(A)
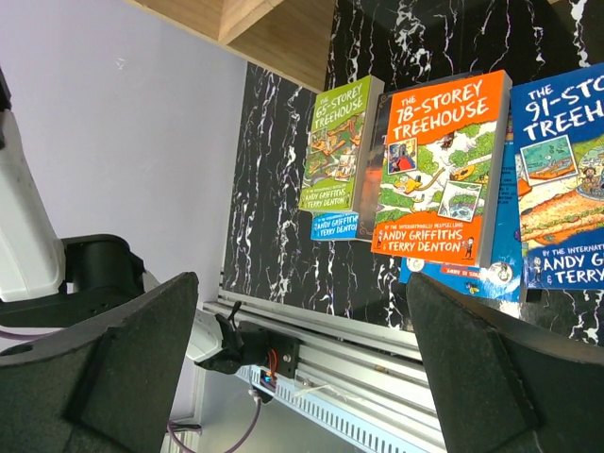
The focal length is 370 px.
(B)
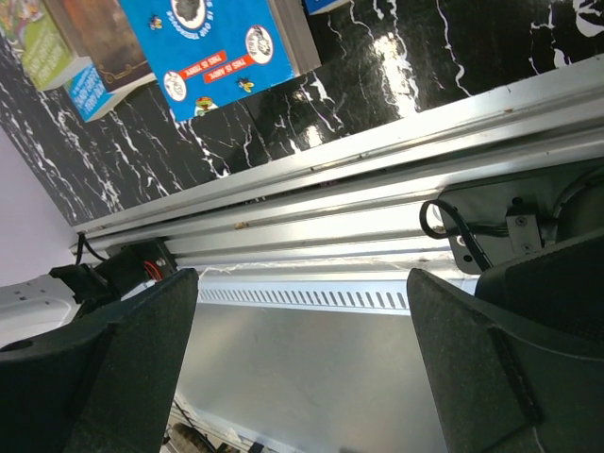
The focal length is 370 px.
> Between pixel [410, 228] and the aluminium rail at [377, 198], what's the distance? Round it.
~3 cm
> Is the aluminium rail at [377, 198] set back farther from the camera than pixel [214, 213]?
nope
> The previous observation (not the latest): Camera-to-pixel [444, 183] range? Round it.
~39 cm
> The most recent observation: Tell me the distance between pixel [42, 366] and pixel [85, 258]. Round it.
~75 cm
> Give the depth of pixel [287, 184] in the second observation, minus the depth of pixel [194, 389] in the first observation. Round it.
-58 cm
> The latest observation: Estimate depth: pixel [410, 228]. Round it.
~29 cm
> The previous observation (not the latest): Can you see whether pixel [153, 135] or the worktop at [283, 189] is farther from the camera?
pixel [153, 135]
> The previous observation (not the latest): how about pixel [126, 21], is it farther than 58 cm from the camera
yep
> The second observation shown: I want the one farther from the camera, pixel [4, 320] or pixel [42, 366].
pixel [4, 320]
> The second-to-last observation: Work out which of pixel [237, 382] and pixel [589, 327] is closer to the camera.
pixel [589, 327]
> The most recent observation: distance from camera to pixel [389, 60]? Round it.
~24 cm
